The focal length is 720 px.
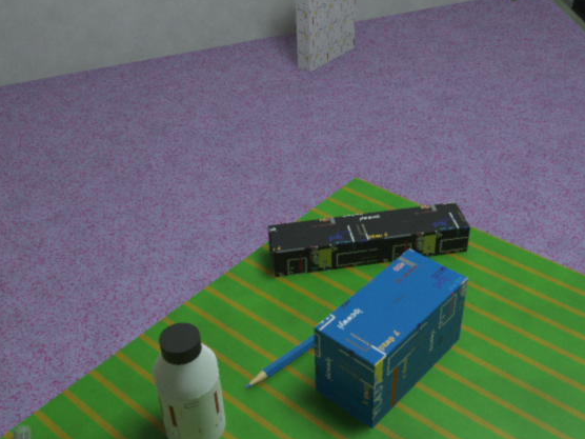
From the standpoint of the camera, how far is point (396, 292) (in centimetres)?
59.4

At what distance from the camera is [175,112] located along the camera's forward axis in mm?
2417

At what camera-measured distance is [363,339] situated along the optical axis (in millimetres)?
553

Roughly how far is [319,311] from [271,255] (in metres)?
0.083

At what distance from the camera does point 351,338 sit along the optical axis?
55.5 cm

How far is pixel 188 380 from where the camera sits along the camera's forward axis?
1.726 feet

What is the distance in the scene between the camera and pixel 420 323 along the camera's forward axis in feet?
1.856

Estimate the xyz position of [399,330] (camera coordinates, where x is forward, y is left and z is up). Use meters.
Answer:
(0.560, -0.084, -0.086)

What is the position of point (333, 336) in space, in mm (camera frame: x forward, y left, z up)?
(557, -32, -91)

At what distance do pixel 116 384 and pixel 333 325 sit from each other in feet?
0.664

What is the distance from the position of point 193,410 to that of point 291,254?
0.216m

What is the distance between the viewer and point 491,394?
601 millimetres

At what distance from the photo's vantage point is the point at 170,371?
1.725ft

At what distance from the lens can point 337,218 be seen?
74.7 centimetres

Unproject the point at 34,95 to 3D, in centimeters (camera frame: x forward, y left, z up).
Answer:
(255.2, 91.1, 43.8)
